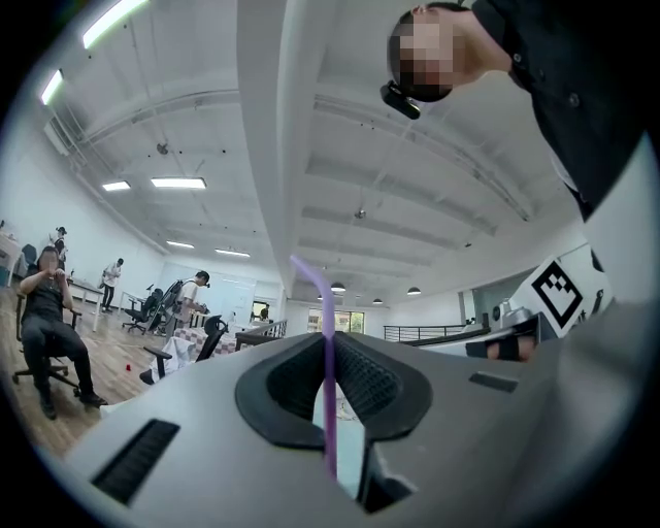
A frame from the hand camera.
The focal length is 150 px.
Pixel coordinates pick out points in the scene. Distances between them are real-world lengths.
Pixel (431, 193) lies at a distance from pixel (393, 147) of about 1.48 m.
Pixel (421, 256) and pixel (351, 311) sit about 4.12 m from each other.
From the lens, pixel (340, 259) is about 6.22 m away.
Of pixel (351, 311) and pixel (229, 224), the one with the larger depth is pixel (351, 311).
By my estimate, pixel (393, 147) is 2.06 m from the camera.
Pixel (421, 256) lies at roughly 5.77 m from the camera.
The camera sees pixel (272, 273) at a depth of 5.67 m.
